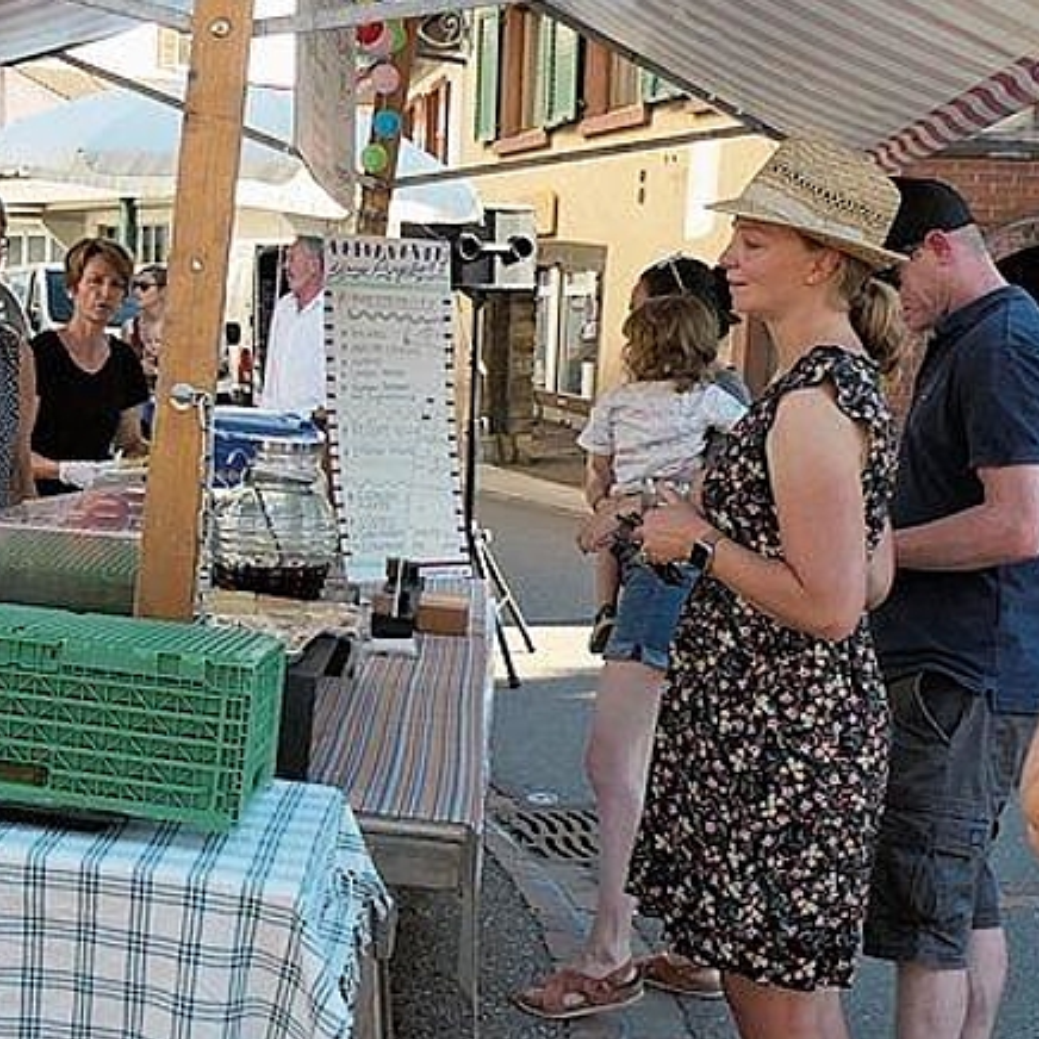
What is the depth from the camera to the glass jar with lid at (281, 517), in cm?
324.8
